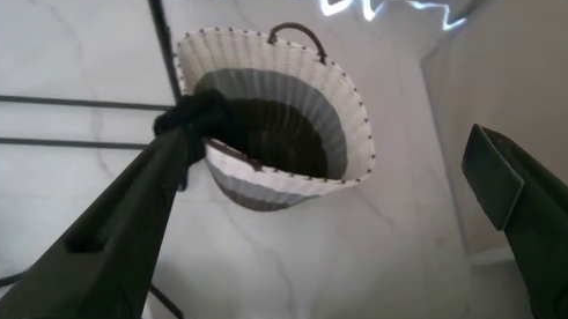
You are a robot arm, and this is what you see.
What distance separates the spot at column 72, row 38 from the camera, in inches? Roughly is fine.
52 inches

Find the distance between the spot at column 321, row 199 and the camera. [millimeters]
1245 millimeters

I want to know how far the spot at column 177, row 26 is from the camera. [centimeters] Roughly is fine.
140 centimeters

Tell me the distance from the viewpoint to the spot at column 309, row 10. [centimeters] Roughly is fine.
151 centimeters

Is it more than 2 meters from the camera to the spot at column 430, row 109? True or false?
false

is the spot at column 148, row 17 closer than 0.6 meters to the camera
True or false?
false

